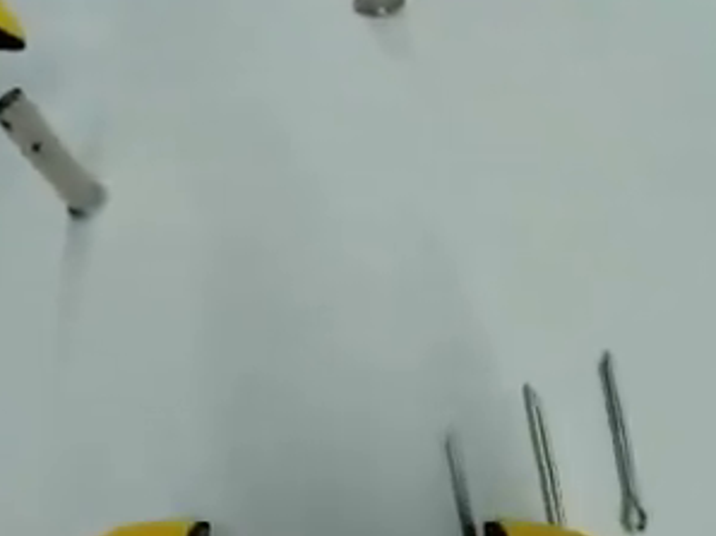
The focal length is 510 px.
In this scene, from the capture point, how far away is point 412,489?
126 millimetres

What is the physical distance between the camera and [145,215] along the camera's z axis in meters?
0.183

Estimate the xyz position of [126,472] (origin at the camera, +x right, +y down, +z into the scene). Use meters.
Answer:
(-0.070, 0.062, 0.134)

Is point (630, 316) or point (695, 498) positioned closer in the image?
point (695, 498)

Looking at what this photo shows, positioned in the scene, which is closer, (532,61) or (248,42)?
(532,61)

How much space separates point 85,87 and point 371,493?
245mm

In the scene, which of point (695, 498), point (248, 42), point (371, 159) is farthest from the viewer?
point (248, 42)

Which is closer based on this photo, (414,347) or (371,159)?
(414,347)

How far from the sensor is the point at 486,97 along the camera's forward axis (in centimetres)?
19.4

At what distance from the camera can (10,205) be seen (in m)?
0.199

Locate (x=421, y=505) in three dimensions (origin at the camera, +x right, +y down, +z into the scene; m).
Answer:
(0.017, 0.062, 0.123)

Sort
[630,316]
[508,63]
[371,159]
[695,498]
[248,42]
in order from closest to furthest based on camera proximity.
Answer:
[695,498] < [630,316] < [371,159] < [508,63] < [248,42]

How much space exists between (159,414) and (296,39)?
179mm

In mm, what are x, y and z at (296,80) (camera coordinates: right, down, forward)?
(-26, -82, 211)

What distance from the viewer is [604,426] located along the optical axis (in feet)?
0.419

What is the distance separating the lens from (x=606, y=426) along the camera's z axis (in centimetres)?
12.8

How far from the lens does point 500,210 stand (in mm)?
166

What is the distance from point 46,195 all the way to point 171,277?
0.089 meters

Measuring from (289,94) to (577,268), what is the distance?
0.134 m

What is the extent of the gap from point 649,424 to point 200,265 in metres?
0.152

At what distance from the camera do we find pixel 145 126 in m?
0.209

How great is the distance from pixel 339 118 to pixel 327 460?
128mm

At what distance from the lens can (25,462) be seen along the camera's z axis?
0.138m
